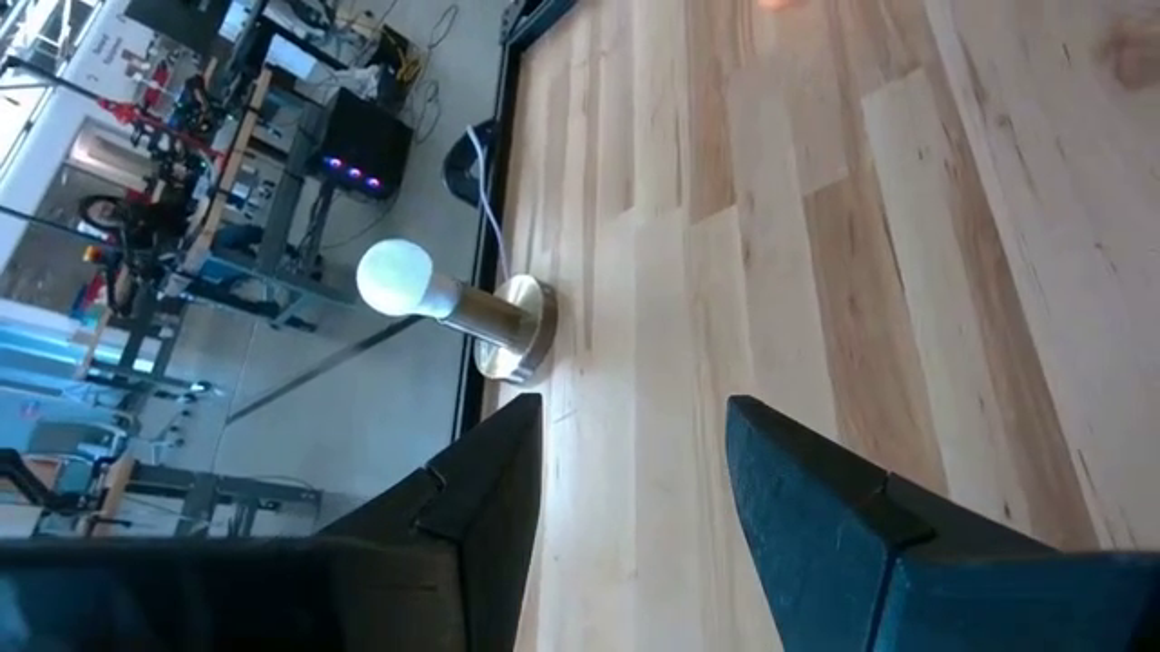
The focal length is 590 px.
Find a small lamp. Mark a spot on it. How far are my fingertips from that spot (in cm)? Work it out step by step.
Where the fingertips would meet: at (638, 434), depth ≈ 11.0 cm
Small lamp: at (504, 317), depth ≈ 49.6 cm
Ahead = object depth - fingertip depth = 49.6 - 11.0 = 38.6 cm
Right of the fingertips ≈ -7.7 cm
Down from the fingertips ≈ -3.1 cm
Straight-line distance = sqrt(ahead^2 + right^2 + down^2) = sqrt(38.6^2 + (-7.7)^2 + (-3.1)^2) = 39.5 cm
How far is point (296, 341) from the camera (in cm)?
406.6
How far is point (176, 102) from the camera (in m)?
3.48
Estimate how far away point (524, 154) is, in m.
0.65
